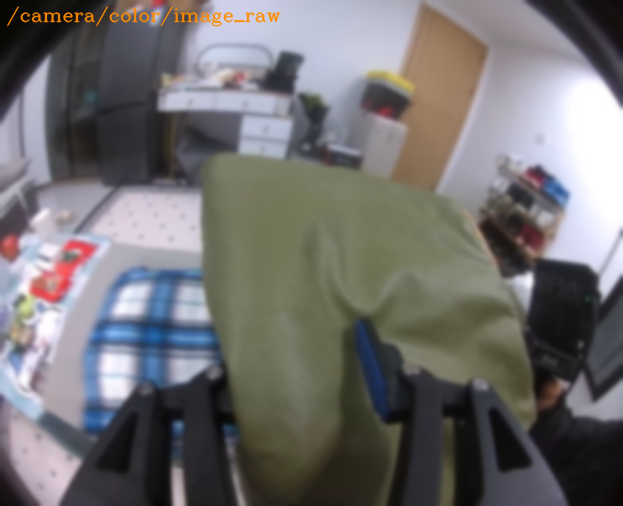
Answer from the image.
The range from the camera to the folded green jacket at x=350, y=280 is 132 mm.
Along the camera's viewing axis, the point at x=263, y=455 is 63 mm out.
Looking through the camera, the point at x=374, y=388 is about 76 mm away.
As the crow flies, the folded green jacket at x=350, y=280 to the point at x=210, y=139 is 1865 mm.
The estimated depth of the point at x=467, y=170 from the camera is 1866 mm.
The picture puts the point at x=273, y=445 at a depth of 65 mm.
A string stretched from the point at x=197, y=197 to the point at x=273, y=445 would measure 1552 mm.
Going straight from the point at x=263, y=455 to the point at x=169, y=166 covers 1806 mm.
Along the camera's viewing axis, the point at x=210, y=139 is 1511 mm out.
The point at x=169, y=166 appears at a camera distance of 1360 mm.
